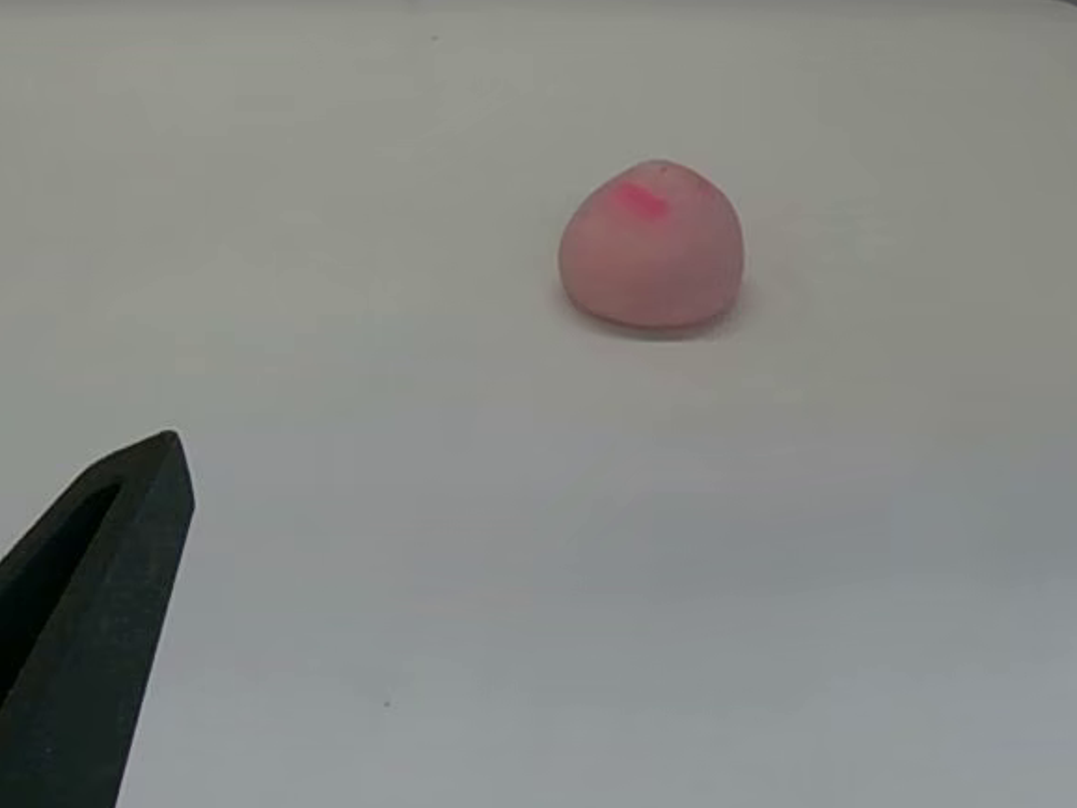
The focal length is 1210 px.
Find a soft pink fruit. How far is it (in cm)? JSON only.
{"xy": [653, 250], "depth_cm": 39.8}
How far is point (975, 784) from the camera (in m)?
0.283
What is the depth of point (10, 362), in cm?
40.9
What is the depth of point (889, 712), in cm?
30.0
